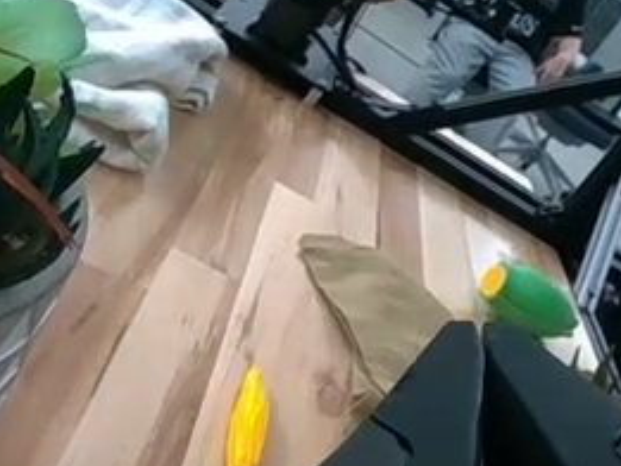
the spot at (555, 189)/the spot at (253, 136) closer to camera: the spot at (253, 136)
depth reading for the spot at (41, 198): 6.2 inches
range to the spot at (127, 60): 20.5 inches
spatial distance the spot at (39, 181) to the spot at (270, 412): 9.5 inches
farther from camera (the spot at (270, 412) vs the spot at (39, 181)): the spot at (270, 412)
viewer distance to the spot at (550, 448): 2.7 inches
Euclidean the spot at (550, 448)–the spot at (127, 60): 19.3 inches
